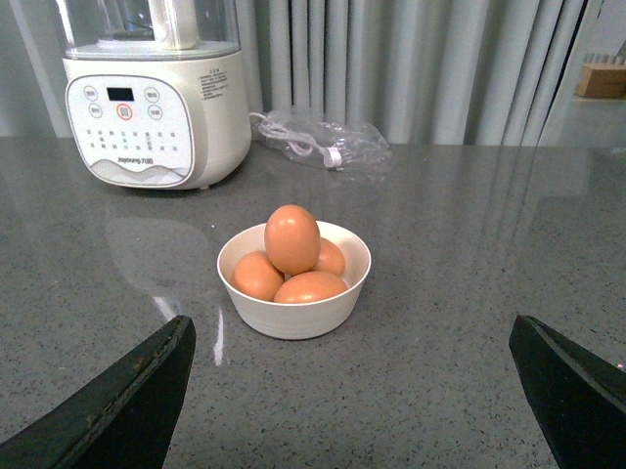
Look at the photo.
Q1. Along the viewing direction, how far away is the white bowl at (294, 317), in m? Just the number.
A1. 0.262

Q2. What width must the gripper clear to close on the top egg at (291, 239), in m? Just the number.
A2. 0.041

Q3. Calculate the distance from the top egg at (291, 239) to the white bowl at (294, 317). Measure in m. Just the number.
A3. 0.054

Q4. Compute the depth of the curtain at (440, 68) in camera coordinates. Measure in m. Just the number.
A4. 0.661

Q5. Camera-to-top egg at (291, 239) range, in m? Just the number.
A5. 0.278

